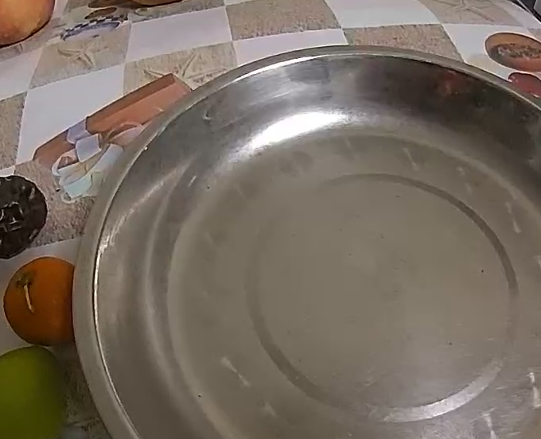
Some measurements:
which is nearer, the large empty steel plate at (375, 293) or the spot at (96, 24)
the large empty steel plate at (375, 293)
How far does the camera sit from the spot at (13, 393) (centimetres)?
approx. 14.2 centimetres
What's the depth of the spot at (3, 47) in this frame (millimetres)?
approx. 345 millimetres
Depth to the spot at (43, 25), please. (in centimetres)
approx. 35.0 centimetres
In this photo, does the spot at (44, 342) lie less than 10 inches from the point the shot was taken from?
yes
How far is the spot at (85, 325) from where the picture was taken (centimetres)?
approx. 15.3 centimetres
